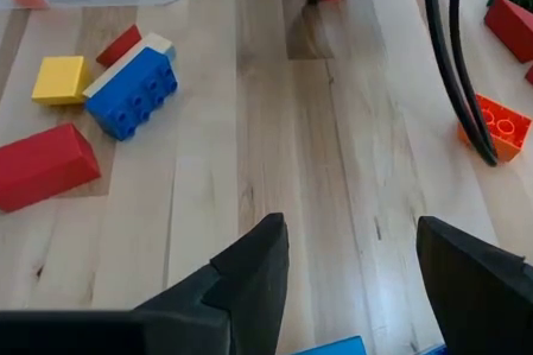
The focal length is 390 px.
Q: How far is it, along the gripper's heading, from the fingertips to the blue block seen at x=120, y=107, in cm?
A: 16.4 cm.
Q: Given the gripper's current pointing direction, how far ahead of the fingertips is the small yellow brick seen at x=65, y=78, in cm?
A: Looks like 18.9 cm.
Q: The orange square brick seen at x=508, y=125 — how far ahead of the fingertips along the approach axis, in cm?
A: The orange square brick seen at x=508, y=125 is 18.5 cm ahead.
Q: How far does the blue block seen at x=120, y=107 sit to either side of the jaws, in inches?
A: Best guess: 5.8 in left.
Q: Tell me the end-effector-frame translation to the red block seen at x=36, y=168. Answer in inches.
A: In the gripper frame, the offset from the fingertips to the red block seen at x=36, y=168 is 7.4 in left, 1.2 in down and 5.0 in forward.
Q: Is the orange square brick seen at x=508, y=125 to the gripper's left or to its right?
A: Going by the photo, right.
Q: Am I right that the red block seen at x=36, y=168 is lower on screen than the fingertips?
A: No.
